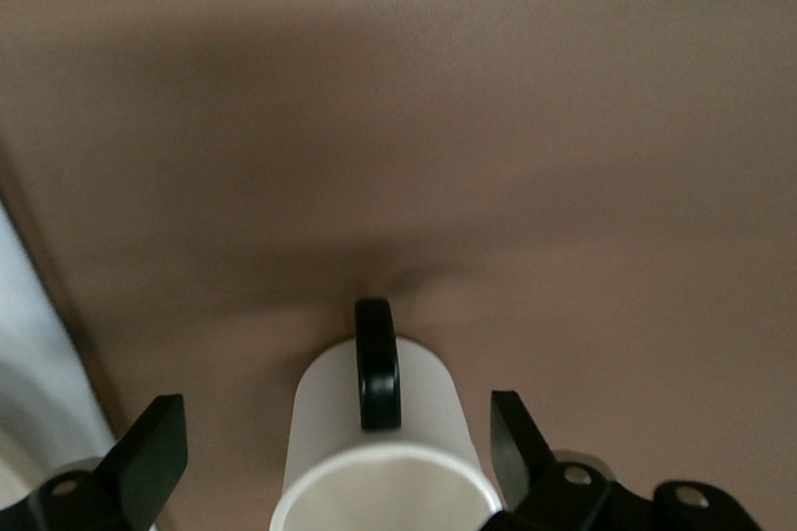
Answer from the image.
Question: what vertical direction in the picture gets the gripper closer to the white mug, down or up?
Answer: down

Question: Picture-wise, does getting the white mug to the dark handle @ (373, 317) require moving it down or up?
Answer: up

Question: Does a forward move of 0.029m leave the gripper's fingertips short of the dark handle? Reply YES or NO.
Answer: YES

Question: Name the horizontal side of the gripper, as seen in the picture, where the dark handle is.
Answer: right

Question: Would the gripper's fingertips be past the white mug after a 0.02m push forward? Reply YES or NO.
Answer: NO

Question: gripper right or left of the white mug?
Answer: left

